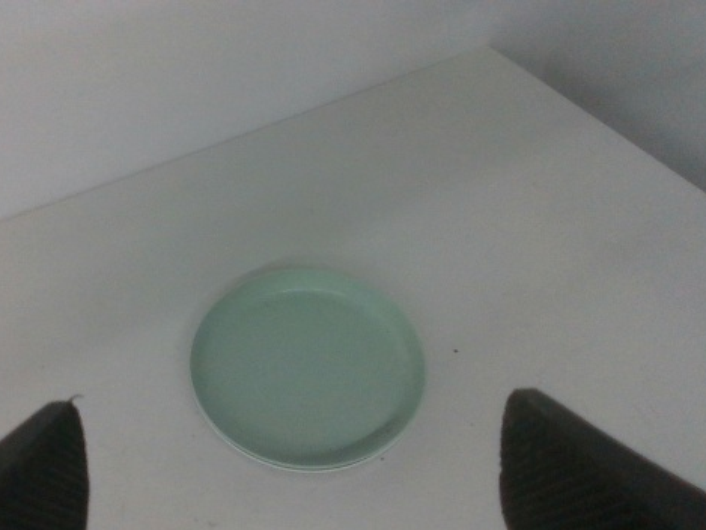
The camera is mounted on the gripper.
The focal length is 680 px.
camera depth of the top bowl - 56.3 centimeters
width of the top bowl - 18.9 centimeters
